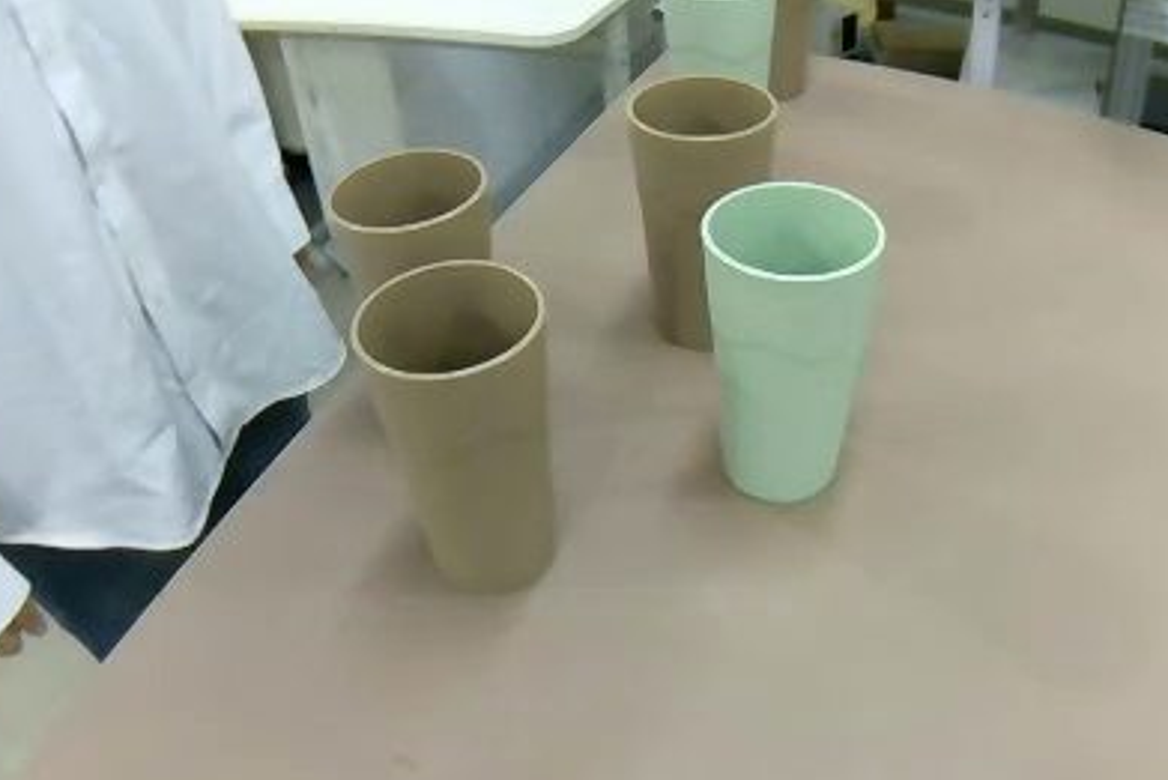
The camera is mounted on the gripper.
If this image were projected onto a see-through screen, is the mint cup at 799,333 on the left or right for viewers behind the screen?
left

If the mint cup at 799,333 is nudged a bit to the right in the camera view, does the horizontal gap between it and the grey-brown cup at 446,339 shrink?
no

